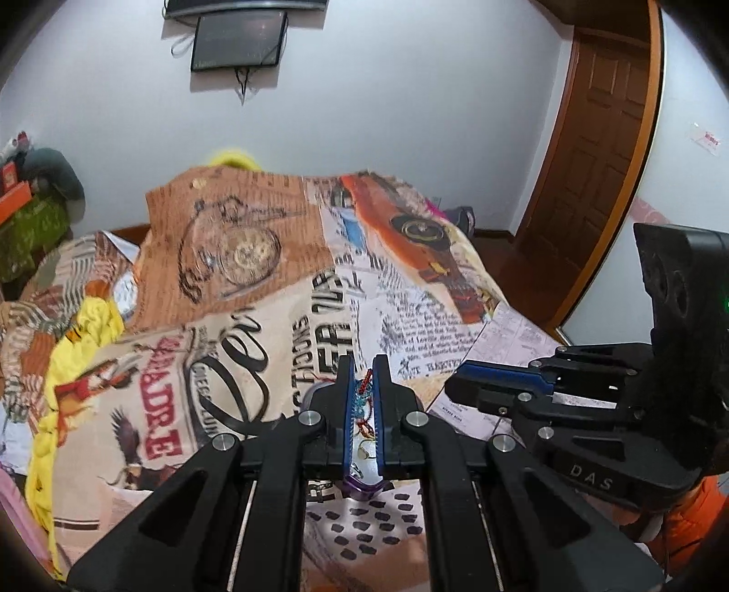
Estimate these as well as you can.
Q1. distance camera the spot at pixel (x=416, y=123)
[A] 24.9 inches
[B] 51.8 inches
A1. [B] 51.8 inches

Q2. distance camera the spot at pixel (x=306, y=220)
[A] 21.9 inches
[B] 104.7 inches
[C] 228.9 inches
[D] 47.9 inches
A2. [A] 21.9 inches

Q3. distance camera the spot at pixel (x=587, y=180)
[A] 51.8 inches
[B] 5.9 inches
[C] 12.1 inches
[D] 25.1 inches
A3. [A] 51.8 inches

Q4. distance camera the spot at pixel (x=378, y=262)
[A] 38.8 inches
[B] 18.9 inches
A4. [B] 18.9 inches

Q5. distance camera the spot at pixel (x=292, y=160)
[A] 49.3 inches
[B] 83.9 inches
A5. [A] 49.3 inches

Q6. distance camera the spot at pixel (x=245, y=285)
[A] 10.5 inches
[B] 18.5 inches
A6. [B] 18.5 inches

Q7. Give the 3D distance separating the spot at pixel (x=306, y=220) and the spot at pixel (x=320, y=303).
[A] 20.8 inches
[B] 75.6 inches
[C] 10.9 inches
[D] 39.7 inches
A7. [C] 10.9 inches

